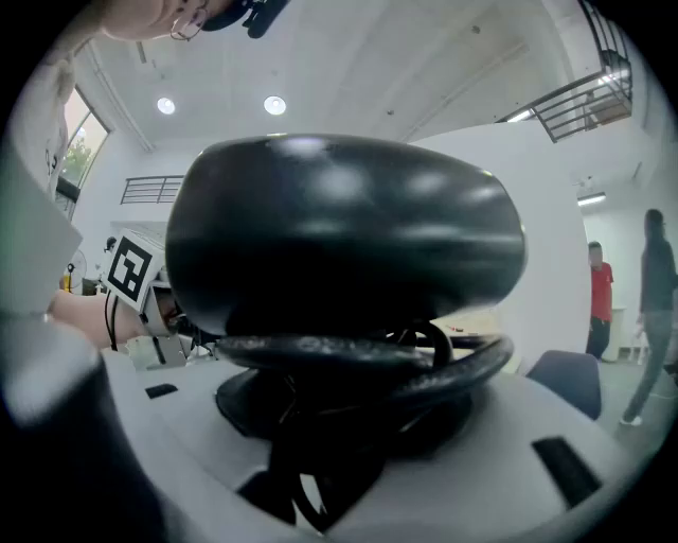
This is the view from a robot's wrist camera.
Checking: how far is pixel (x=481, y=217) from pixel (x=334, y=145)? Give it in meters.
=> Approximately 0.082 meters.
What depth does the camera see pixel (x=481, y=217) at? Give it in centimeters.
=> Approximately 6.6 centimeters.
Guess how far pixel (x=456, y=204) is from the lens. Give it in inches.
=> Approximately 2.6 inches.
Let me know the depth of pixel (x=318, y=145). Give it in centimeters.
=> Approximately 6.1 centimeters.
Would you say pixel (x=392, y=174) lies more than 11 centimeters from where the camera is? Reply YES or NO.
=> NO.
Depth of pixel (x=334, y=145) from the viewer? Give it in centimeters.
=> Approximately 6.2 centimeters.
